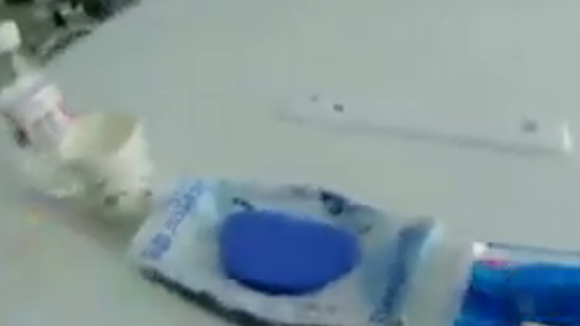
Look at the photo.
Quick check: the cup seen at (105, 152) wider than 0.11 meters? Reply YES or NO.
NO
i need the depth for the small blue packet seen at (571, 292)
~0.228 meters
Estimate the distance between the camera and the cup seen at (105, 152).
~0.376 meters
Checking: how far is the small blue packet seen at (571, 292) from the cup seen at (105, 152)?
~0.342 meters
